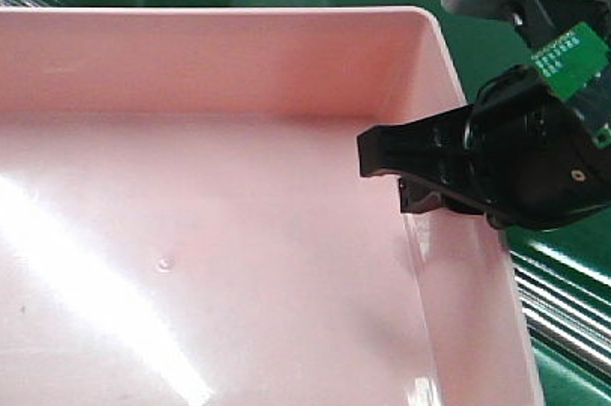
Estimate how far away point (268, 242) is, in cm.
45.2
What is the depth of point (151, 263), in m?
0.441
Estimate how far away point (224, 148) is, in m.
0.497
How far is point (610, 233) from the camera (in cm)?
83.4
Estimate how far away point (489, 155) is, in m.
0.339
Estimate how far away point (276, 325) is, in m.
0.421
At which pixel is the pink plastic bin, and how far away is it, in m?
(143, 229), 0.456 m
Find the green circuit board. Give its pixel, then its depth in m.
(575, 68), 0.280 m
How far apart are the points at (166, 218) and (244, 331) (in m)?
0.086
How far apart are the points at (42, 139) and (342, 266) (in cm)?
21.1
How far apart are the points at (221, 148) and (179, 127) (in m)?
0.033
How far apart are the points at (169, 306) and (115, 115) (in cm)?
14.0
